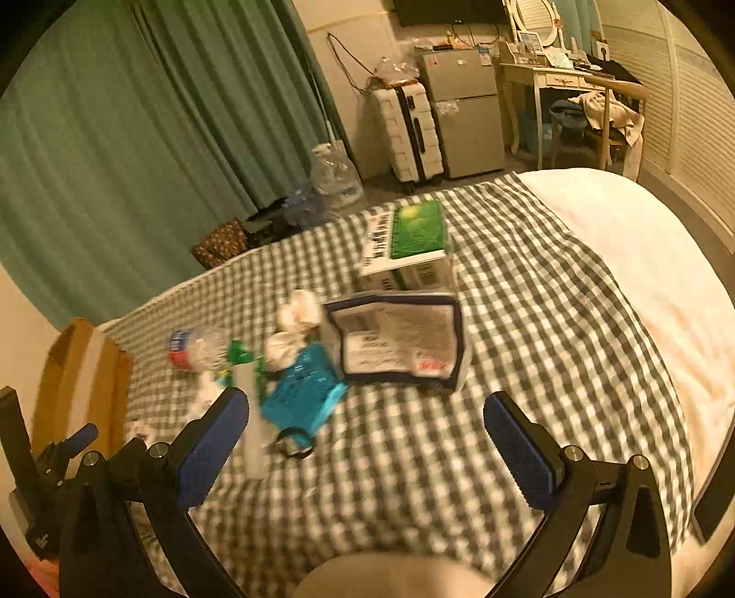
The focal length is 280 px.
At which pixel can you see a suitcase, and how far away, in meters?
[407, 134], 1.285 meters

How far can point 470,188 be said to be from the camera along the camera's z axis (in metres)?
0.38

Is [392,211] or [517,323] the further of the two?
[392,211]

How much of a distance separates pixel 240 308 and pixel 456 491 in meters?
0.35

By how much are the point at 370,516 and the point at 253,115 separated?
2071mm

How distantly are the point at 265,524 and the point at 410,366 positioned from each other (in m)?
0.20

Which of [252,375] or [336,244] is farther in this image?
[336,244]

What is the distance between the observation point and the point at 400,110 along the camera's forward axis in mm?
1180

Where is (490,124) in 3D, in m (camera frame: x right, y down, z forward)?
(0.689, -1.031, 1.233)

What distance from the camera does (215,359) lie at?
0.31 metres

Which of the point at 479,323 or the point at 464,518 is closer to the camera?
the point at 464,518

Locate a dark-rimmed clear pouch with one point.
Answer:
[399, 340]

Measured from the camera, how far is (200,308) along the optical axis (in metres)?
0.41

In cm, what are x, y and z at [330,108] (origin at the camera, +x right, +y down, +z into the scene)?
(-23.7, -127.9, 147.4)

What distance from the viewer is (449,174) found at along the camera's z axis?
148.3cm

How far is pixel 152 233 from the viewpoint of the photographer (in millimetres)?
1014

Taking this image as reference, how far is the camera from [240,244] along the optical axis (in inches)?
62.12

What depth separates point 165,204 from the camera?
113.7 centimetres

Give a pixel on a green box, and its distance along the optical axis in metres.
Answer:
(408, 243), 0.242 metres

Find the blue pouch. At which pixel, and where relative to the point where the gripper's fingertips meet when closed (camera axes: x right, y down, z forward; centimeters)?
(302, 391), offset (-6.5, 4.5, 13.7)

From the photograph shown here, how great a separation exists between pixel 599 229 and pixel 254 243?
1.68 meters
